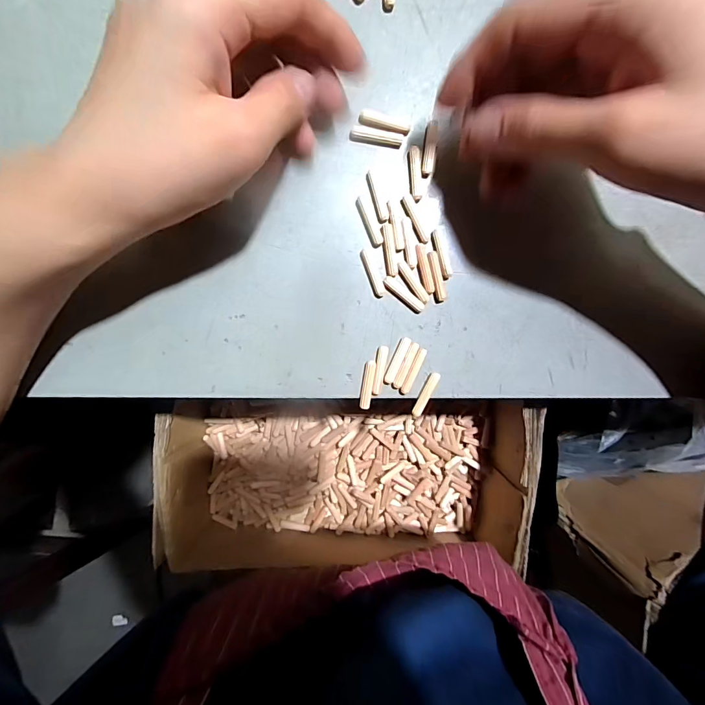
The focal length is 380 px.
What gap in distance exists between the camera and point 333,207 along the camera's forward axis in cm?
22.4

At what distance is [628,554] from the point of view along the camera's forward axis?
519 mm

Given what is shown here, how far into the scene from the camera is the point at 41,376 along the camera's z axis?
0.722ft

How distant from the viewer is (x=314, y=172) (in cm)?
22.1

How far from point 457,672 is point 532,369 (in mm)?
175

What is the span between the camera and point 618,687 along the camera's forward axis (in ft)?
0.62

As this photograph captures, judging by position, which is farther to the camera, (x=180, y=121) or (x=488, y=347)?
(x=488, y=347)

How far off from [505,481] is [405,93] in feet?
1.00

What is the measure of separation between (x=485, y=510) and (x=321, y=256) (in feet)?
0.98

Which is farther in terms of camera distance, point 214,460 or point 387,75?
point 214,460

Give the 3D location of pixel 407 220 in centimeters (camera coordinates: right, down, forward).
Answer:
(3.3, -7.8, 22.5)

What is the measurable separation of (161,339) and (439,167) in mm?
193

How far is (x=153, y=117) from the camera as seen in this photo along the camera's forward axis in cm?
13.7

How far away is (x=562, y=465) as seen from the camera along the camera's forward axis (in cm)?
68.4

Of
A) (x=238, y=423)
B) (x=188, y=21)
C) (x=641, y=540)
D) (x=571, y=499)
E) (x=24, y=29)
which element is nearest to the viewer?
(x=188, y=21)

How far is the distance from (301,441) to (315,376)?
139 millimetres

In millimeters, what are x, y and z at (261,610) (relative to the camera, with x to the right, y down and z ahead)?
(-55, 157, 233)

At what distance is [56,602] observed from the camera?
3.586 feet

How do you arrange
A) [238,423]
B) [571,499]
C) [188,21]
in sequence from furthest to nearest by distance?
[571,499] > [238,423] > [188,21]

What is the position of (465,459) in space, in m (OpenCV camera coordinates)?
(0.109, 0.102, 0.367)

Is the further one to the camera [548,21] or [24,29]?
[24,29]

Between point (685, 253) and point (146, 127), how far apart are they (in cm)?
29.9

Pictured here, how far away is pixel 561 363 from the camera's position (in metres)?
0.24
